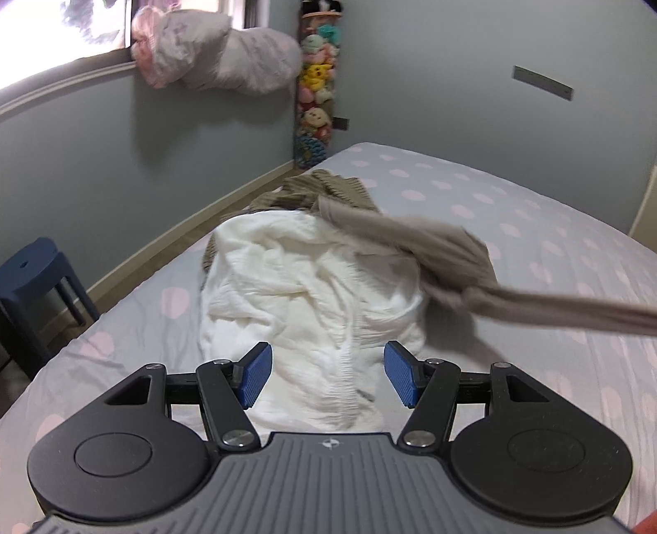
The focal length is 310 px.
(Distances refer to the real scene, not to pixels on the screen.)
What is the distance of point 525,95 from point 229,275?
1954mm

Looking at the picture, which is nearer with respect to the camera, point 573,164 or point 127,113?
point 127,113

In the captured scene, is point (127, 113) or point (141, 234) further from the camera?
point (141, 234)

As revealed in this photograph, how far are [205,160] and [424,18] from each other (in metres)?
1.572

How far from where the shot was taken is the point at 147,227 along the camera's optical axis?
124.7cm

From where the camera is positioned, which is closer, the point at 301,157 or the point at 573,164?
the point at 573,164

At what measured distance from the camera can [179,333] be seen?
1.401 feet

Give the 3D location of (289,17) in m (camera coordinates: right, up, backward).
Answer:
(-0.251, 1.578, -1.477)

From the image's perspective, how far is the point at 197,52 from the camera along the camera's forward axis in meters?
0.848

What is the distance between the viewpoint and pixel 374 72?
1713 mm

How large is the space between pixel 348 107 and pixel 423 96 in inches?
20.46

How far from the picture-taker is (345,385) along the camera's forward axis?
1.093 feet

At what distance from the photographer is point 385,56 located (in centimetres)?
162.0

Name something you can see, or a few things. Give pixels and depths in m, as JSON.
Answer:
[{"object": "bed", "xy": [534, 230], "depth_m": 0.788}]

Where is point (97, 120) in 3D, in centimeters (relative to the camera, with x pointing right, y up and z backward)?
(-85.8, 55.4, -81.4)

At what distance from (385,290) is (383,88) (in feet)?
5.867

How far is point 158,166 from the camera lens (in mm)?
1177

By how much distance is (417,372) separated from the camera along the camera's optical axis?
100 millimetres
